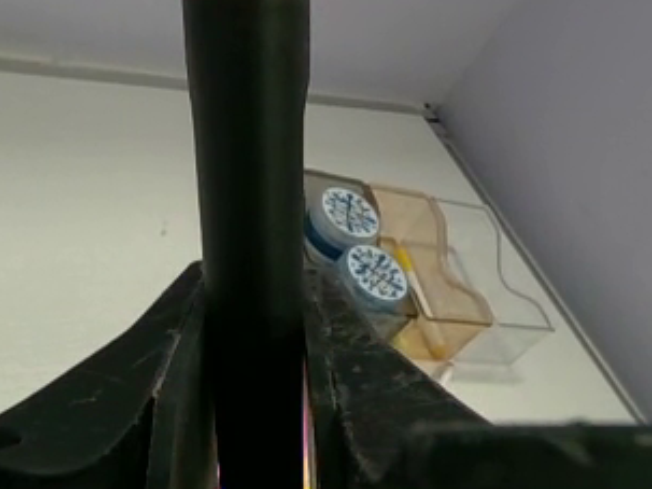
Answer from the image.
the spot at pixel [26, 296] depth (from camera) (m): 0.601
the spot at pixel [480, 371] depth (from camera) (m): 0.812
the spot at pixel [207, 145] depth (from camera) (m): 0.106
